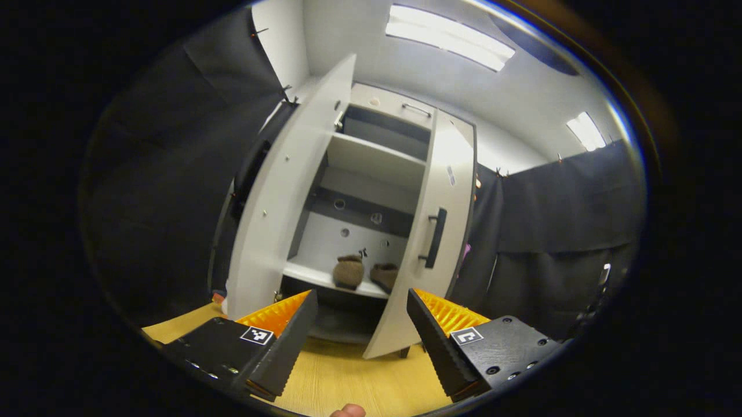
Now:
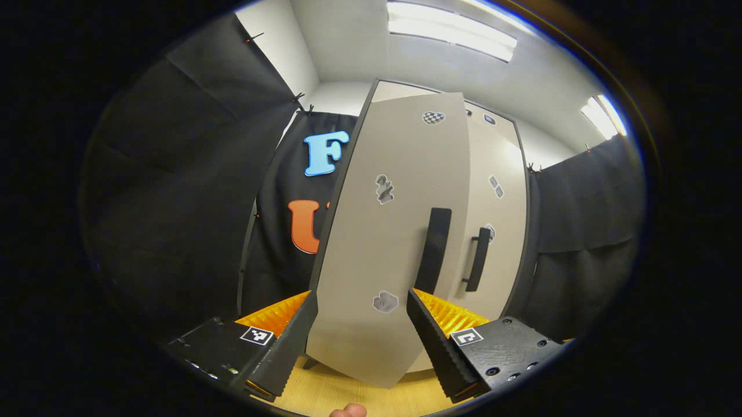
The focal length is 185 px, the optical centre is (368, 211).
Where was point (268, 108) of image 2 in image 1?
[257, 97]
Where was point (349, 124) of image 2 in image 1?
hidden
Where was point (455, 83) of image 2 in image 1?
[435, 87]
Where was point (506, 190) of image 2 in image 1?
[449, 181]
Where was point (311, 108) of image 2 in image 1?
[295, 99]
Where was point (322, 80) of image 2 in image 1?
[312, 74]
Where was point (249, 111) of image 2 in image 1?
[240, 98]
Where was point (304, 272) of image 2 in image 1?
hidden
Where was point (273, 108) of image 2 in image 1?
[262, 97]
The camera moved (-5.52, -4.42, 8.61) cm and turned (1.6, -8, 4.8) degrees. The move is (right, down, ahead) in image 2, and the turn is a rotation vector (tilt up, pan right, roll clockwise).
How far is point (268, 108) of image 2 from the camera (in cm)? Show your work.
Same point in image 1: (257, 97)
Lens distortion: too large to triangulate
Depth by eye ≈ 78.8 cm
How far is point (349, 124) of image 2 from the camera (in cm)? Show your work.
Same point in image 1: hidden, so can't triangulate
Depth by eye ≈ 113.1 cm
